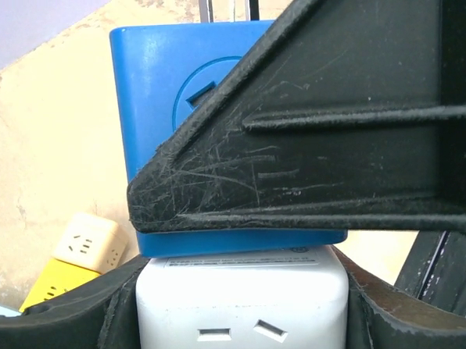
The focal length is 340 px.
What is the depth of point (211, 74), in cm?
7.9
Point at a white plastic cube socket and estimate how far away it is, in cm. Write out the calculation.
Position in the image: (94, 240)
Edges: (64, 233), (123, 252)
Apparent size = sqrt((123 - 64)^2 + (252 - 233)^2) = 62 px
Real size ≈ 6.7 cm
Depth = focal length * real size / apparent size = 340 * 6.7 / 62 = 36.7 cm
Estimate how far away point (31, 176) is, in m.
0.47
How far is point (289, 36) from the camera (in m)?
0.07
